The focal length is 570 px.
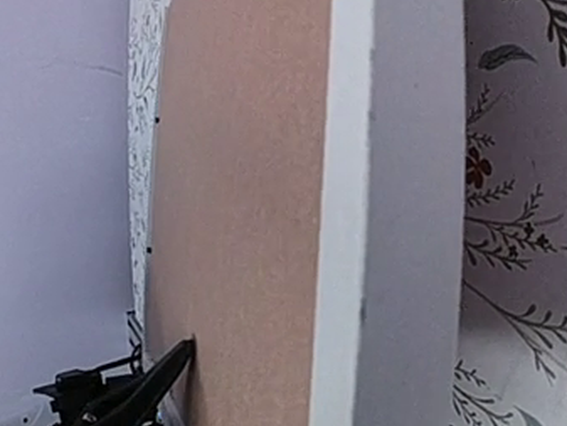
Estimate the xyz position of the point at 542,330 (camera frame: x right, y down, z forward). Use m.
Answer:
(0.080, 0.035, 0.161)

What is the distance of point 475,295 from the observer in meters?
0.189

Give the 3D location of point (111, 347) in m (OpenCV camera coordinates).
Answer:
(-0.270, 0.206, 0.854)

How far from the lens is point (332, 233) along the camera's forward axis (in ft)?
0.264

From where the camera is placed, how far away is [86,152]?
809 millimetres

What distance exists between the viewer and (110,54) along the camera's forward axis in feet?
2.654

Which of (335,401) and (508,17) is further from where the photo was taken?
(508,17)

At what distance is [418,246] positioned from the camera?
2.83 inches

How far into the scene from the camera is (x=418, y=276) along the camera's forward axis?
0.235ft

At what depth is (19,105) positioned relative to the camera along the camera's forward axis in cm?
76.0

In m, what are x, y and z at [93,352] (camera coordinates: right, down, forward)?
(-0.297, 0.212, 0.841)

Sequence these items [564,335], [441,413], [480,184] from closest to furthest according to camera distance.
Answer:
[441,413] < [564,335] < [480,184]

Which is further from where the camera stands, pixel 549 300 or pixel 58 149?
pixel 58 149

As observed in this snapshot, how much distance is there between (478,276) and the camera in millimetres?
187

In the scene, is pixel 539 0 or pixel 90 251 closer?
pixel 539 0

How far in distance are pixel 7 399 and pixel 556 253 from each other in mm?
856

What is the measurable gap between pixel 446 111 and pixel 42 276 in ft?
2.706

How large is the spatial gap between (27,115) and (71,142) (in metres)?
0.077

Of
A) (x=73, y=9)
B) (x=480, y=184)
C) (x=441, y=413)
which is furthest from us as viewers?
(x=73, y=9)

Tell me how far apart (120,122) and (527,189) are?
2.437 feet

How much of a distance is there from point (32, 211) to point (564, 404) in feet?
2.552

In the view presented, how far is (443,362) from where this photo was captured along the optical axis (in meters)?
0.071
